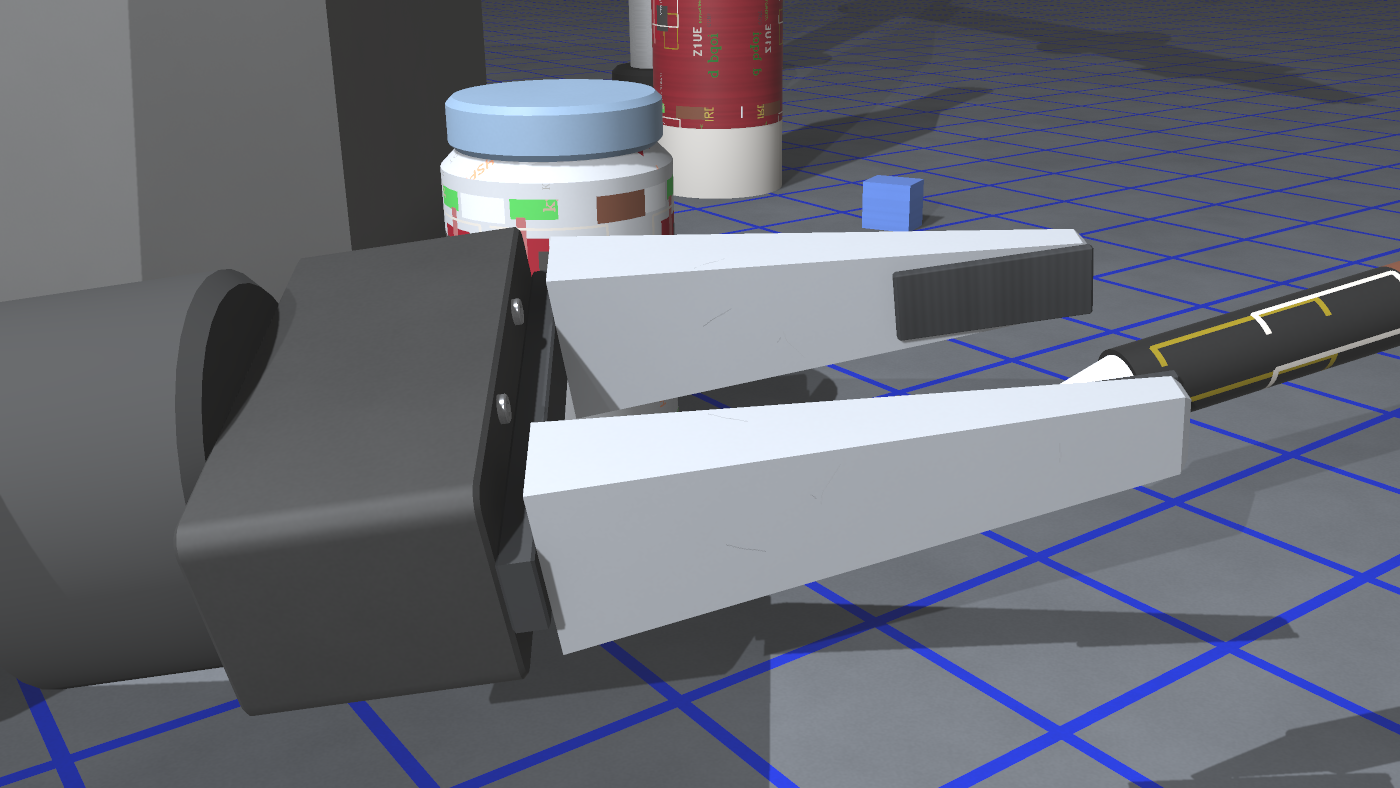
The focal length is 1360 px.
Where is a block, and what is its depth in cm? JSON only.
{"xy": [892, 203], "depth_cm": 70.1}
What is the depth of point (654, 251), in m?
0.27
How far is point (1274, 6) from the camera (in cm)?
195.6
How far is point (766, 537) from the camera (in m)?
0.21
